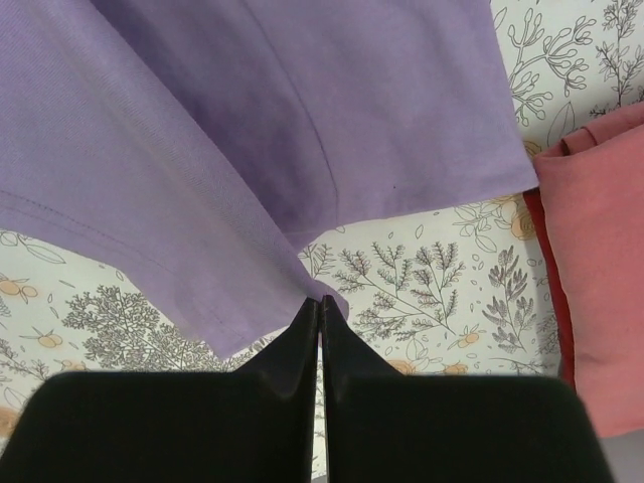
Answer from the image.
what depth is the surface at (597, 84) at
7.9in

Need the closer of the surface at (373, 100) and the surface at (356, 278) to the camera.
the surface at (373, 100)

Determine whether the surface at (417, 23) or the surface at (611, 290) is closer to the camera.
the surface at (417, 23)

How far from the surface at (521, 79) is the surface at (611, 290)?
4.7in

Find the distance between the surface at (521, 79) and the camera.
7.7in

